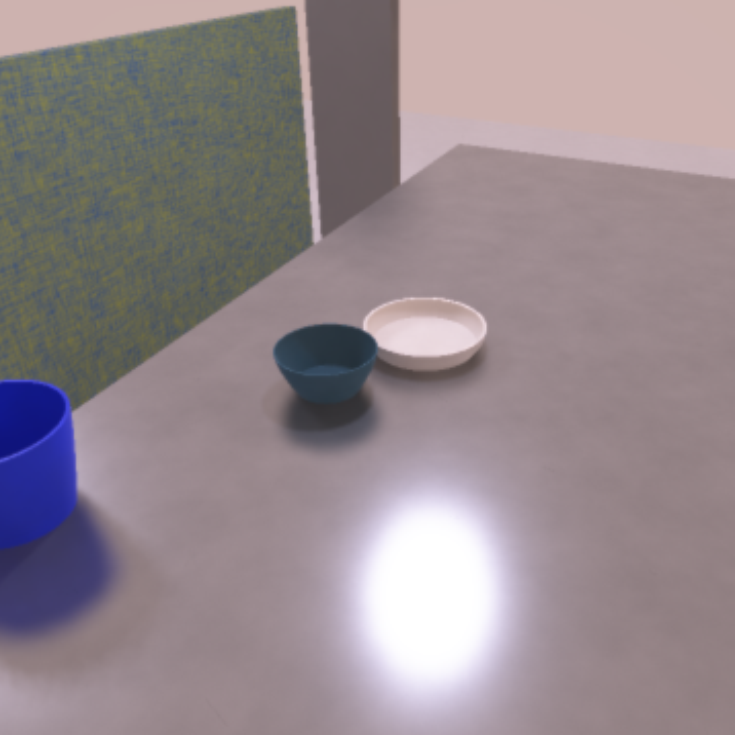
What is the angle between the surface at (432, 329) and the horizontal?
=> 0°.
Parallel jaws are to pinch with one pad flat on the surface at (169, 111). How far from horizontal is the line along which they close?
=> 0°.
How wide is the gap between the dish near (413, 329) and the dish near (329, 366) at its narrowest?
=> 0.6 inches.
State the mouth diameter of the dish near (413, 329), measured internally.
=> 4.5 inches.
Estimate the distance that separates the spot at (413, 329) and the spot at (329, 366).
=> 4.2 inches.
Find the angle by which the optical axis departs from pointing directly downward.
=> 58°.
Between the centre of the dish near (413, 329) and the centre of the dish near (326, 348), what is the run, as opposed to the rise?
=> 4.6 inches.
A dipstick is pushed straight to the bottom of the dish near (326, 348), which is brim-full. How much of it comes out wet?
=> 1.4 inches.
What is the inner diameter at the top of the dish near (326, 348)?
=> 3.5 inches.
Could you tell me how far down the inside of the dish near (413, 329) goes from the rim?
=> 0.7 inches.
